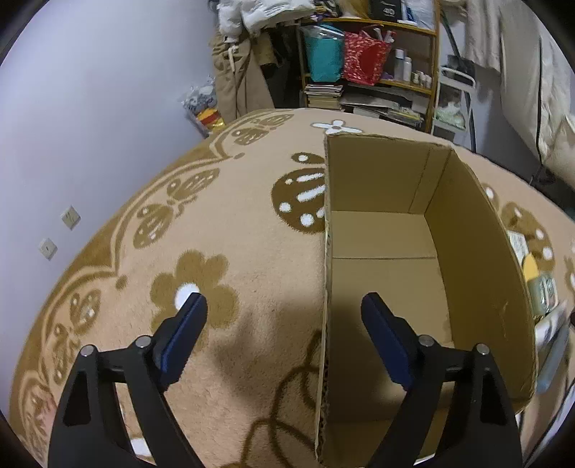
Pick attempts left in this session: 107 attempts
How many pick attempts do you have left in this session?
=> I have 107 attempts left in this session.
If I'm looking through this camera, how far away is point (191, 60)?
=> 87.5 cm
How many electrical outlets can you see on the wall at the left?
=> There are two outlets on the wall.
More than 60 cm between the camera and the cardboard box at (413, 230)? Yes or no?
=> no
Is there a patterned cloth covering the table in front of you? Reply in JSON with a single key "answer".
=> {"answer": "yes"}
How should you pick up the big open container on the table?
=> Grip one thin side wall gently.
